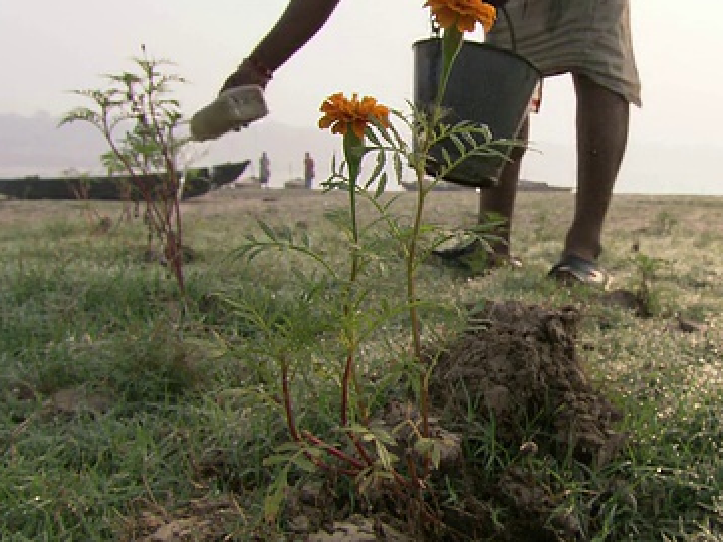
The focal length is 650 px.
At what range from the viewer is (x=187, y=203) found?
9.13 metres

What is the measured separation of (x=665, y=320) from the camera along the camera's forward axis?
7.29 feet

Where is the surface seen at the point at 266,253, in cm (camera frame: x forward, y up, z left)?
(328, 9, 46)

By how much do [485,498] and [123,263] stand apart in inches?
88.5

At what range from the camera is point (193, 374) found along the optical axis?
1.90m

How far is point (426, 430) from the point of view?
103 cm

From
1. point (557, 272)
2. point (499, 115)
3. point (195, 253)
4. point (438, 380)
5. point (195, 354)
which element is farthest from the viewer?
point (195, 253)

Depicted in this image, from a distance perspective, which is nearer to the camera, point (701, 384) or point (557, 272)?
point (701, 384)

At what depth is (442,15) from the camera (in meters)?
0.89

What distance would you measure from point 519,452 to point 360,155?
750 mm

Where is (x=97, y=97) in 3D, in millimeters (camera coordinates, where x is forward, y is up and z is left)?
(2452, 631, 942)

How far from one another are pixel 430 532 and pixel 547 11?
2650mm

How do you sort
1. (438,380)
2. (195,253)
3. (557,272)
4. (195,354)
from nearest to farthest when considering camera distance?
(438,380), (195,354), (557,272), (195,253)

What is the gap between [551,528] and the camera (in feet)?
3.72

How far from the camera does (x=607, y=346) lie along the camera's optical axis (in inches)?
73.6

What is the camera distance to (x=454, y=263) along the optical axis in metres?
3.31

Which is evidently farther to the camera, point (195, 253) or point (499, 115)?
point (195, 253)

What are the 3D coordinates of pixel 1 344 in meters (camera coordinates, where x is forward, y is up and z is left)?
(2.28, -0.24, 1.16)

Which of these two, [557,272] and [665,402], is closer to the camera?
[665,402]

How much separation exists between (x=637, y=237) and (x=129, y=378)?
4.11m

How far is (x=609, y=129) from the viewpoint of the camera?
2974 mm

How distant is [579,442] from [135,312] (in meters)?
1.75

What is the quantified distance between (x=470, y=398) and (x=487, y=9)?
2.64 ft
